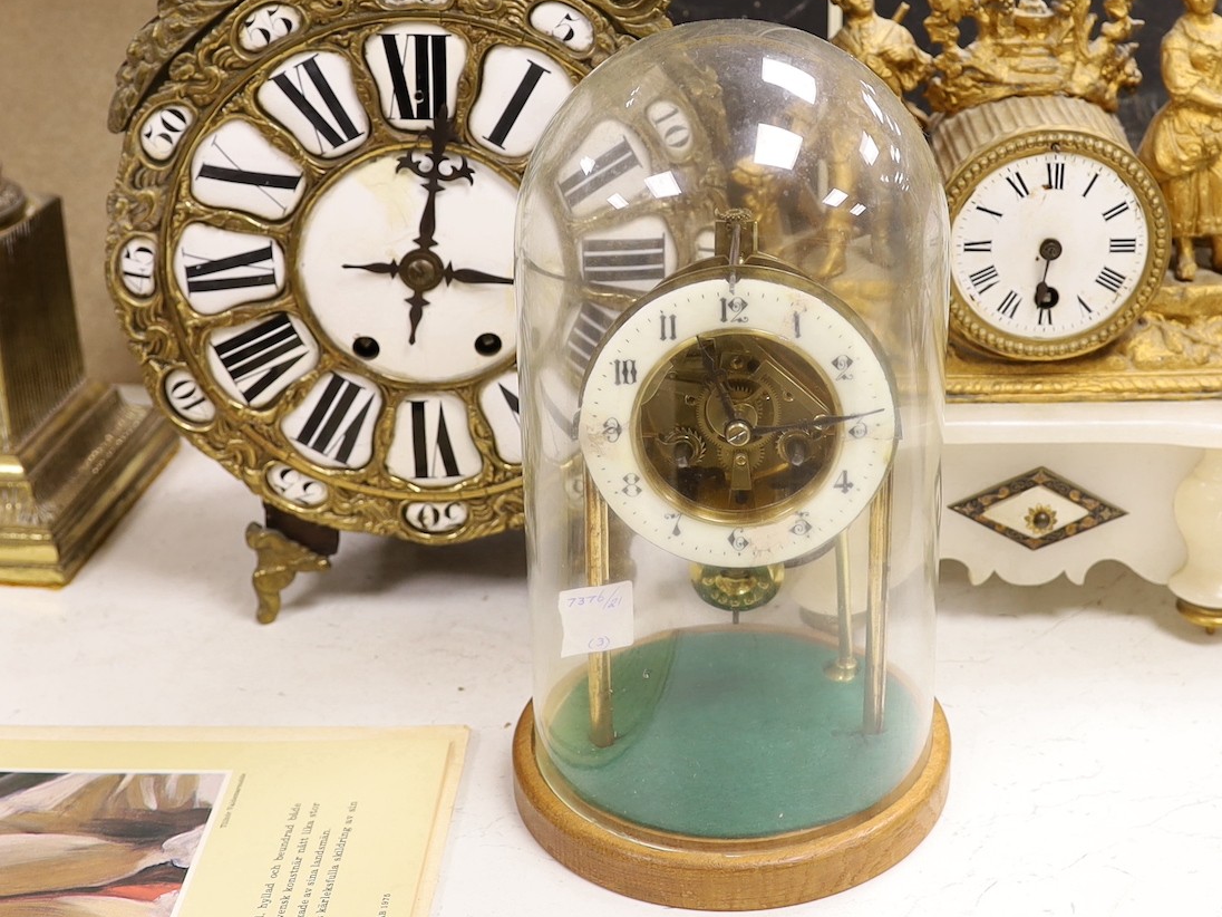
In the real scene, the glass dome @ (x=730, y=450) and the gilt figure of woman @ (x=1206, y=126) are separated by 25.4 cm, point to point.
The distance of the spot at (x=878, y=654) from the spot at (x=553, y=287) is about 17.8 cm.
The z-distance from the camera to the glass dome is 95.8 cm.
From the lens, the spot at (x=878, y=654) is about 100.5 cm away.
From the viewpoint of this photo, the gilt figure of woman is 108.6 cm away.
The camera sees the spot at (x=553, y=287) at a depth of 98.3 cm.
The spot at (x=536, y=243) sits 98.4 cm from the camera.
